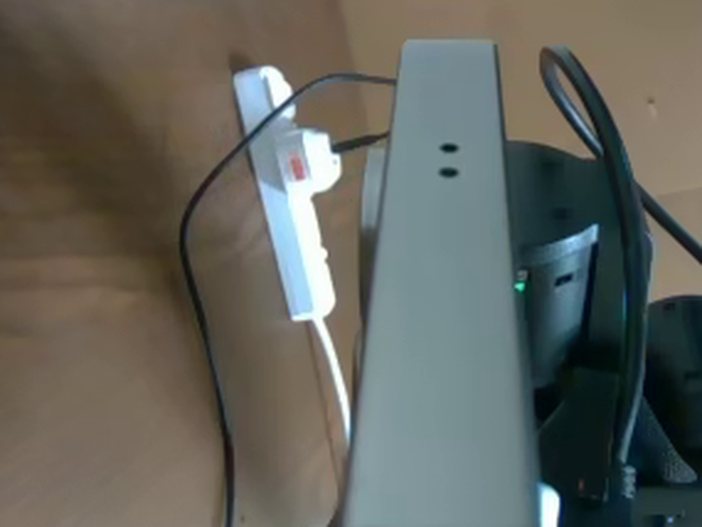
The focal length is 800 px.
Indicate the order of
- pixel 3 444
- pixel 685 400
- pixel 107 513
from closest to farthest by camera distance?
pixel 685 400 < pixel 3 444 < pixel 107 513

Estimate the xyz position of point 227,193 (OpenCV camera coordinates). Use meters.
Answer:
(-0.087, -0.052, 0.601)

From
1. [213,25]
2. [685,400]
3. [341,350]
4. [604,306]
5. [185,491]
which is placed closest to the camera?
[604,306]

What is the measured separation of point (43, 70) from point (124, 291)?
0.119 metres

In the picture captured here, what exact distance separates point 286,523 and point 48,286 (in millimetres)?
275

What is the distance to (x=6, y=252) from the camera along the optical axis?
1.200 feet

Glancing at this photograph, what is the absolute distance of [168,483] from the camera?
1.476 ft

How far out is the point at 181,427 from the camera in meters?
0.473

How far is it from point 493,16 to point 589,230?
0.832 m

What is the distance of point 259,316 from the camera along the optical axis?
61.0 cm

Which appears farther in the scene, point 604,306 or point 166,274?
point 166,274

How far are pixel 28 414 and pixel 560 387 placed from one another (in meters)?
0.234

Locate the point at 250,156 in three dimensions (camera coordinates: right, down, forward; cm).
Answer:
(-7.7, -8.5, 65.0)

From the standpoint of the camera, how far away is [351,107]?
1010 millimetres

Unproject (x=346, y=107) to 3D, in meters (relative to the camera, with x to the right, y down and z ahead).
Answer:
(-0.003, -0.191, 0.983)

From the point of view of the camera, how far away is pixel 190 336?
50.7 cm

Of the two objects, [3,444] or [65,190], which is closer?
[3,444]

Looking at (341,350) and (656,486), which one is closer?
(656,486)

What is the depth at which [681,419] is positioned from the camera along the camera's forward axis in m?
0.255

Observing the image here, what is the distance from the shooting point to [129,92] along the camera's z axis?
0.496 m

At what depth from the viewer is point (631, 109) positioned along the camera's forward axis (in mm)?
950

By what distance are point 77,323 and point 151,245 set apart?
9.3 cm

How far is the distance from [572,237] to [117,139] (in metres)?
0.321
